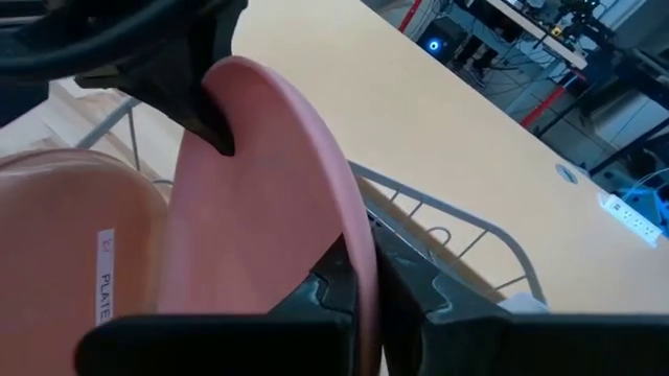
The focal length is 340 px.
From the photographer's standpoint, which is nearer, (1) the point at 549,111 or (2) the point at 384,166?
(2) the point at 384,166

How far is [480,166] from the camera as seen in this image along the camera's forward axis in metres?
0.734

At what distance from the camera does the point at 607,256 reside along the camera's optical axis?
749 mm

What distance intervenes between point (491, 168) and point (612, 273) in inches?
12.95

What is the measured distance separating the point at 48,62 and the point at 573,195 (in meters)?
1.048

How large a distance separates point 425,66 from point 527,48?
225.2 cm

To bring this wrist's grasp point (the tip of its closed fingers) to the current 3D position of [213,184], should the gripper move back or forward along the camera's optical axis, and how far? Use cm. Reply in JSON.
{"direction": "forward", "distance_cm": 7.6}

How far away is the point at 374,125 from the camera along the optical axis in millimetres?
639

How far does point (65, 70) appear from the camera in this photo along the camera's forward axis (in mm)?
117

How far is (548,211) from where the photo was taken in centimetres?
75.1

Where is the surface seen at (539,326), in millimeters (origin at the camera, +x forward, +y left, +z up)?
(34, -21, -14)

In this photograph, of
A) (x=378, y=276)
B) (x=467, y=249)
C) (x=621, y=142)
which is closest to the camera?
(x=378, y=276)

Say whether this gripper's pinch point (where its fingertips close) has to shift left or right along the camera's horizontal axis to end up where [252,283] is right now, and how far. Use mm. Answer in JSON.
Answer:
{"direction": "left", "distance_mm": 49}

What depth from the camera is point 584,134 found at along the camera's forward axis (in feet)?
10.054

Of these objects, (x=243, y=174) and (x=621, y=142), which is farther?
(x=621, y=142)

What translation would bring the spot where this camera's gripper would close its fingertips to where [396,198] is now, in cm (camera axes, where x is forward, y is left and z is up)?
(42.4, -9.0, -0.1)

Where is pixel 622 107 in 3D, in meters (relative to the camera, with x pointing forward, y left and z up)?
(2.808, -2.427, 0.664)

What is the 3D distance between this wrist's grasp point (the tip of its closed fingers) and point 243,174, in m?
0.084

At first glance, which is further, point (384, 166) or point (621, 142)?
point (621, 142)

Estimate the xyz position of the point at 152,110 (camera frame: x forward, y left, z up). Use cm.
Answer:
(40.8, 21.9, 9.2)

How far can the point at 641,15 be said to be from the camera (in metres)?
2.488

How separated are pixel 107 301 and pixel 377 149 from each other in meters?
0.472

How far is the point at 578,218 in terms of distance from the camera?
79.9 cm

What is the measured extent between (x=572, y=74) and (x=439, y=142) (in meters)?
2.470

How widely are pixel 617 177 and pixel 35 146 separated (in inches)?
153.14

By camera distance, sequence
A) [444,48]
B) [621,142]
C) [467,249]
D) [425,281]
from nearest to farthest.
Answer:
[425,281] → [467,249] → [444,48] → [621,142]

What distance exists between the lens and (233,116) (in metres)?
0.164
